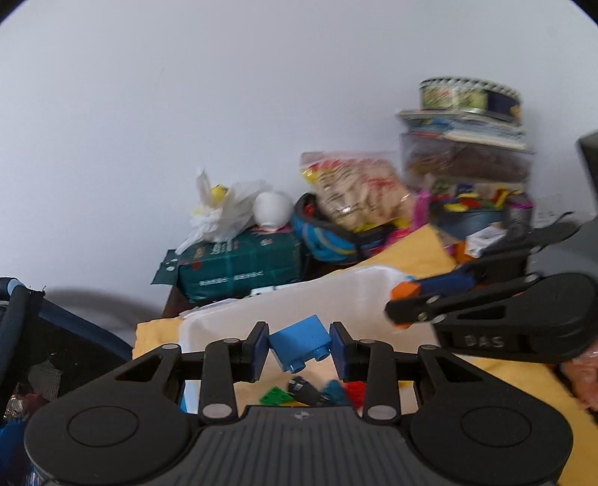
nearer of the point at (x=502, y=137) and the blue brick seen at (x=299, y=342): blue brick seen at (x=299, y=342)
distance from camera to the green package seen at (x=239, y=267) (cm): 53.2
closest between the point at (x=243, y=377) and the pale wall seen at (x=224, y=112): point at (x=243, y=377)
closer: the open white bin seen at (x=358, y=295) or the point at (x=214, y=406): point at (x=214, y=406)
